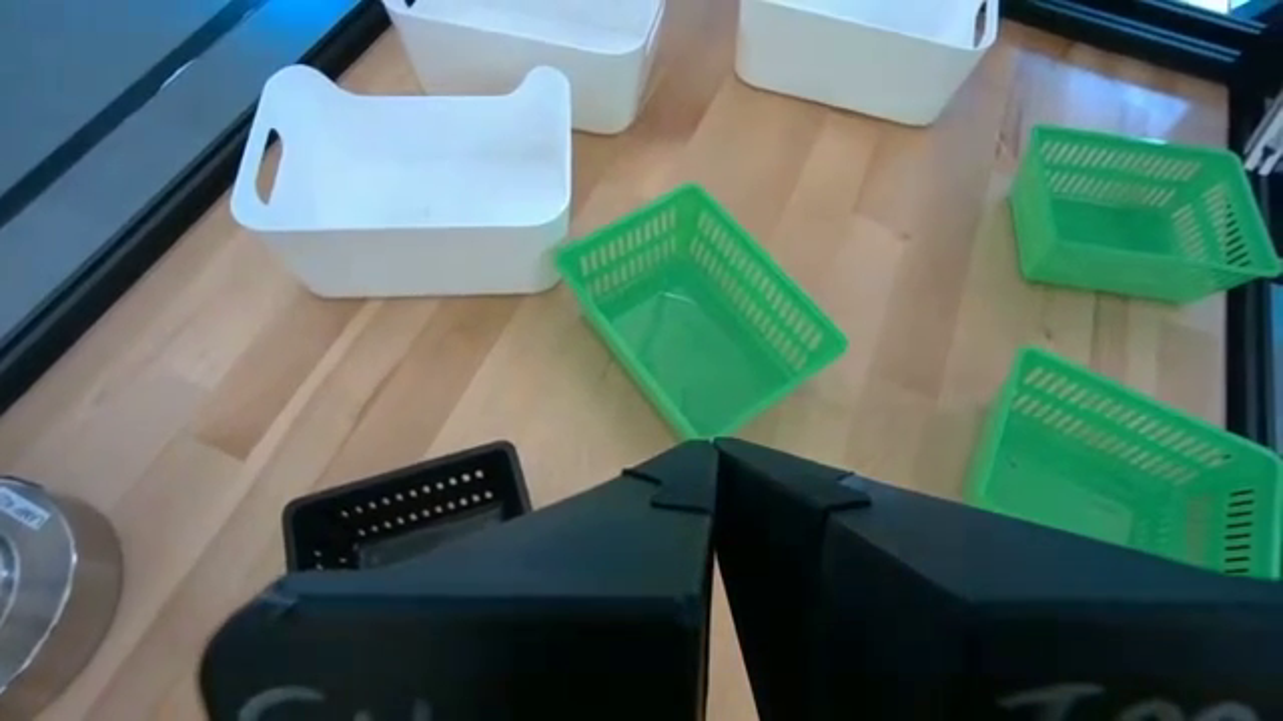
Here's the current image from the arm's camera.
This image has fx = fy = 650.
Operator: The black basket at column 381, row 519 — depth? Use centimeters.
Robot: 34.1 cm
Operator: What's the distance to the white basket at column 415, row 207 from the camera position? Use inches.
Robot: 18.7 in
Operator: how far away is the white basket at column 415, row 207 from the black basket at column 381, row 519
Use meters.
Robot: 0.242 m
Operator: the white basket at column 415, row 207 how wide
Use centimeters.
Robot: 21.3 cm
